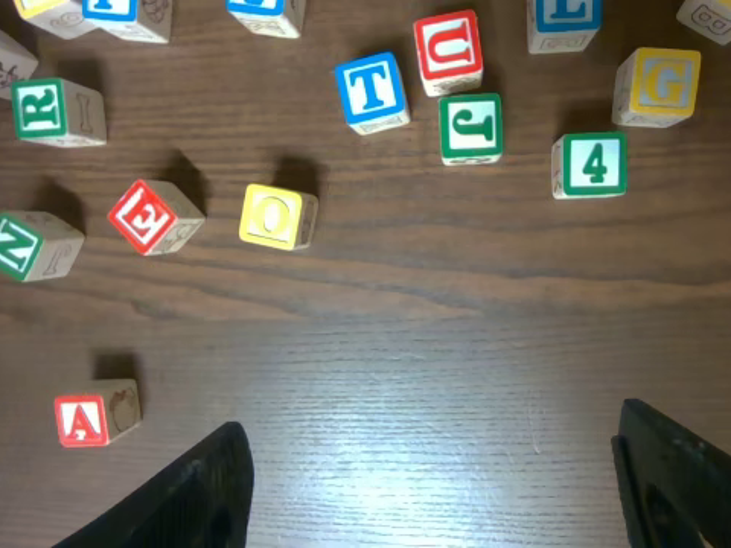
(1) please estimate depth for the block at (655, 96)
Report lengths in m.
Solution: Estimated at 0.232 meters.
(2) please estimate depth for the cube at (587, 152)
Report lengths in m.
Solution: Estimated at 0.238 meters.
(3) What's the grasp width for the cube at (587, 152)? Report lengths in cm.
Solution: 3.5 centimeters or so.
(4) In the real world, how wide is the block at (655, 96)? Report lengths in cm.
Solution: Around 3.6 centimeters across.
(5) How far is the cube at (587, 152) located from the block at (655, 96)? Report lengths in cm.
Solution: Close to 4.0 centimeters.
